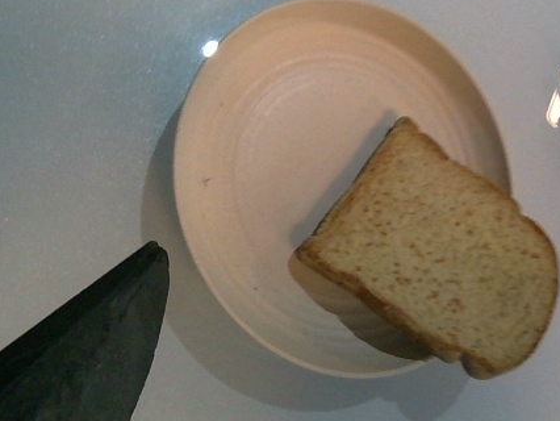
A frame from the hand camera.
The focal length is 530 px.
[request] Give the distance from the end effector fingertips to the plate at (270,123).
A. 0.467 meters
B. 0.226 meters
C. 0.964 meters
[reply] B
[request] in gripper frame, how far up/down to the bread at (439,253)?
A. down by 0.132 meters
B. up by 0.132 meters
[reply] A
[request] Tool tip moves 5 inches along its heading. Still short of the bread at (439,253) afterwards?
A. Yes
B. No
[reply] A
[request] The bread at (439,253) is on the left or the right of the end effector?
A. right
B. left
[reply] A
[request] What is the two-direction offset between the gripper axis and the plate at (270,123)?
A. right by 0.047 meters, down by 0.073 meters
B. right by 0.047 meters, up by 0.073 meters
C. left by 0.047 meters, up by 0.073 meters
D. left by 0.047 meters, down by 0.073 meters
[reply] D
